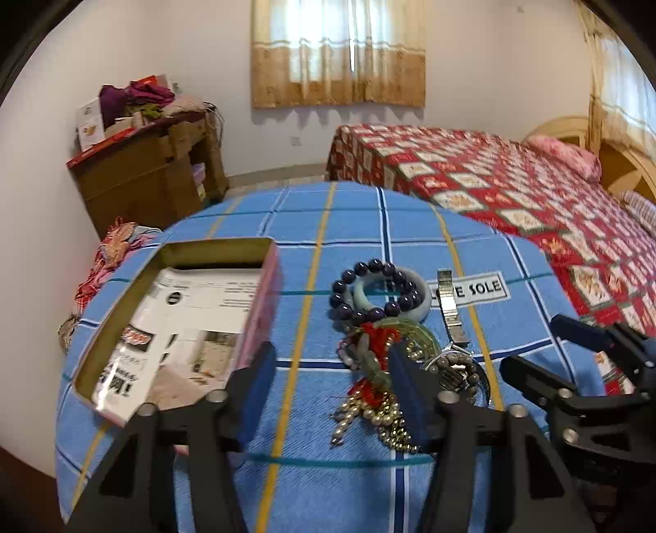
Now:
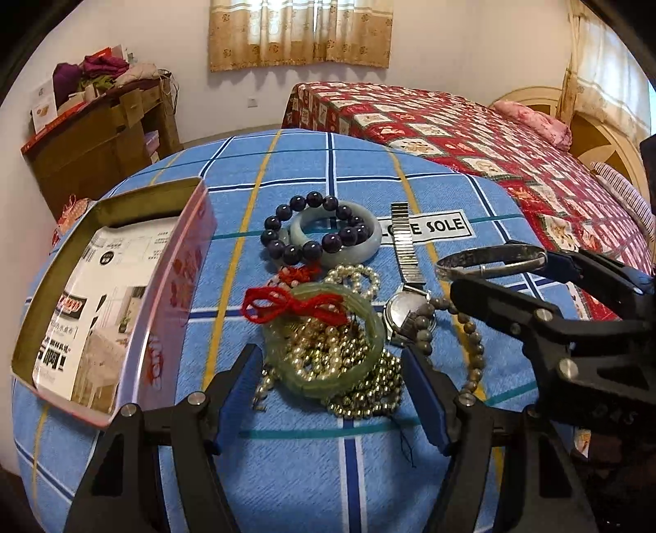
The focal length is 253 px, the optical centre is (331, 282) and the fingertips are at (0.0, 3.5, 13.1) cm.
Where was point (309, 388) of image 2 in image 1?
[371, 427]
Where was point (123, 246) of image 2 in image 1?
[190, 289]
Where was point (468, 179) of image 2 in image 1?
[506, 240]
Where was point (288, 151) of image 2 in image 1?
[344, 209]
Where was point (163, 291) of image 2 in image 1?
[251, 344]
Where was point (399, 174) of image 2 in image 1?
[446, 236]
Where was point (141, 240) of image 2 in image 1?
[210, 286]
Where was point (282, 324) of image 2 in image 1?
[352, 377]
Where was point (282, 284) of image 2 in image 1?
[350, 343]
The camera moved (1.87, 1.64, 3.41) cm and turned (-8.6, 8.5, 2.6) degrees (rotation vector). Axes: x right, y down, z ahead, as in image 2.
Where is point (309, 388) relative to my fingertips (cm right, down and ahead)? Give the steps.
Same point in image 1: (371, 427)
Lens distortion: too large to triangulate
Estimated depth ~ 11.3 cm
Right of the camera ~ -1.0 cm
Down from the camera ~ 5.1 cm
From the fingertips = (right, down, depth) - fingertips = (-1.0, 5.1, 11.3) - (0.0, 3.5, 13.1) = (-1.0, 1.6, -1.8) cm
Between the fingers? maybe
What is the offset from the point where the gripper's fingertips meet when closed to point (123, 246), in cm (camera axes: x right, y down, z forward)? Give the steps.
Same point in image 1: (190, 289)
Lens distortion: too large to triangulate
Estimated depth ~ 18.6 cm
Right of the camera ~ -20.7 cm
Down from the camera ~ -3.6 cm
From the fingertips = (right, down, depth) - fingertips = (-20.7, -3.6, 18.6) - (0.0, 3.5, 13.1) = (-20.7, -7.1, 5.5) cm
Between the fingers? no
